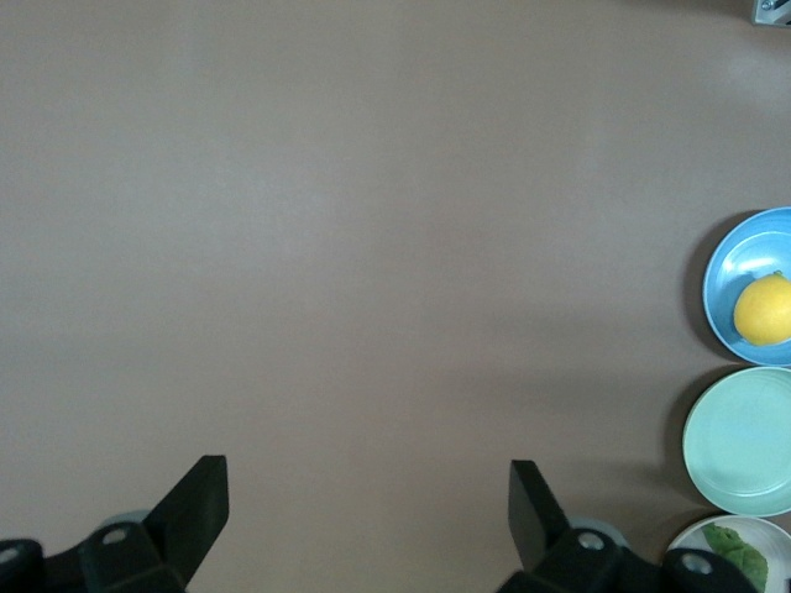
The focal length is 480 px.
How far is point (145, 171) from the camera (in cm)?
59.8
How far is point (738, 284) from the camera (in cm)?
60.1
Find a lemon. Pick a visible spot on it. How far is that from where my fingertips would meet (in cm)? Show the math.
Where the fingertips would meet: pixel (369, 482), depth ≈ 16.4 cm
Lemon: pixel (761, 314), depth ≈ 54.8 cm
Forward = object depth − fingertip depth = 54.8 − 16.4 = 38.4 cm
Right of the fingertips ≈ 42.9 cm
Down from the fingertips ≈ -4.8 cm
Total distance = √(forward² + right² + down²) = √(38.4² + 42.9² + (-4.8)²) = 57.8 cm
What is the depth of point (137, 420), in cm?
62.6
